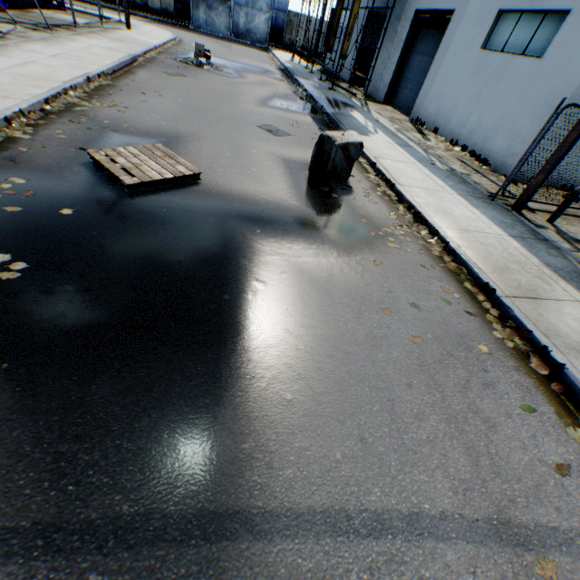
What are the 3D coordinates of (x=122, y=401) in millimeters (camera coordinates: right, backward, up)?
(-1276, -2213, -847)

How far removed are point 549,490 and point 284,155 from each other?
23.8 feet

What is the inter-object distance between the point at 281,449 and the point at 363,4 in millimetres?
27604

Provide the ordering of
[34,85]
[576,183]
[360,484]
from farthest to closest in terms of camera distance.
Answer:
[576,183] > [34,85] > [360,484]

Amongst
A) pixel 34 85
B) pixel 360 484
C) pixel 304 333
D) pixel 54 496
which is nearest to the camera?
pixel 54 496

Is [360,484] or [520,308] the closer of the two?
[360,484]

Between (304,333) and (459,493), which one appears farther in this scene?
(304,333)

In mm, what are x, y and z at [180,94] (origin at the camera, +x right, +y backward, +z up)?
(-3563, -9461, 6371)

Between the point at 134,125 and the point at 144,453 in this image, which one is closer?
the point at 144,453

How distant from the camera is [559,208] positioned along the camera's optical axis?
6691 millimetres

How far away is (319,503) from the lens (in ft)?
6.54

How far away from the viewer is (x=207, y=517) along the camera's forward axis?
181 cm

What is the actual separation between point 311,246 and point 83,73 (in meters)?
8.95

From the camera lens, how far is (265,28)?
104 feet

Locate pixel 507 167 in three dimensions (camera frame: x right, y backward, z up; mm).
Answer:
(6800, -9086, 3847)

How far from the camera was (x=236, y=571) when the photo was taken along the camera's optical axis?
167cm

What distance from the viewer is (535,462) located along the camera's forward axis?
254 cm

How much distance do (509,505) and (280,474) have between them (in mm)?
1807

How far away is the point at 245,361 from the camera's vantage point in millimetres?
2688

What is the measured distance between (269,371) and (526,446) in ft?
7.99

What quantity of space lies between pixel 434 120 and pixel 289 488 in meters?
14.8

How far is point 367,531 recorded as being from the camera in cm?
193

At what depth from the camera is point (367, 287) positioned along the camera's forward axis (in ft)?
12.8
